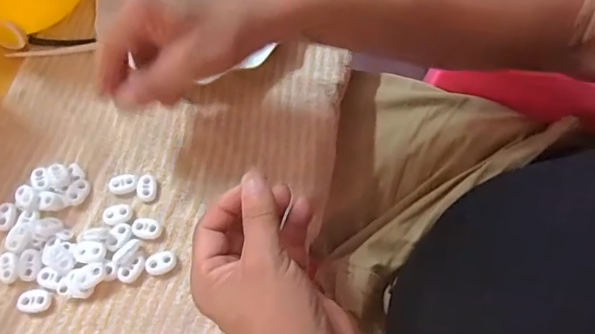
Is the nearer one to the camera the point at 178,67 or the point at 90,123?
the point at 178,67

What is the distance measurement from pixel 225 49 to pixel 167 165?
12.1cm

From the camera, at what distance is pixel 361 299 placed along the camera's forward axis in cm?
38.9

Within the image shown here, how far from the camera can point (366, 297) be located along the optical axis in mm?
390

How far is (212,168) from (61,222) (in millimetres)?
123

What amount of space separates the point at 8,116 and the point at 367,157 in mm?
330

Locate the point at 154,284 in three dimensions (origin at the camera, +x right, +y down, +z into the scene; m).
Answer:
(-0.102, 0.085, 0.336)

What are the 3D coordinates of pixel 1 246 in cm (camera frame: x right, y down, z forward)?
(-21.7, 5.9, 33.5)

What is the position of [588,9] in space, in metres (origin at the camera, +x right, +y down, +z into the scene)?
(0.199, -0.108, 0.339)

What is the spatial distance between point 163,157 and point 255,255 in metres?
0.157

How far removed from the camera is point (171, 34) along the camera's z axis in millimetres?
293

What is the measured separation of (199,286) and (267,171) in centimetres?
12.9

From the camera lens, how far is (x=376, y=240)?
16.16 inches

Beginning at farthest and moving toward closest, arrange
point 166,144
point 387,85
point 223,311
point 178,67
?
1. point 387,85
2. point 166,144
3. point 178,67
4. point 223,311

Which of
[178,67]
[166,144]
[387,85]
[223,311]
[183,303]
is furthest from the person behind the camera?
[387,85]

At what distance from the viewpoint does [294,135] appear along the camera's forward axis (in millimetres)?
401

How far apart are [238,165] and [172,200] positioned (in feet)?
0.197

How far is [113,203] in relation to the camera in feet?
1.175

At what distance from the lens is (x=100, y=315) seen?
0.326 meters

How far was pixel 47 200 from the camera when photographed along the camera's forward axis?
352mm

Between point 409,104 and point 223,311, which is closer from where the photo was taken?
point 223,311

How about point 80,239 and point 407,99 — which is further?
point 407,99

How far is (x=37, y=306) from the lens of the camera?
0.322 meters
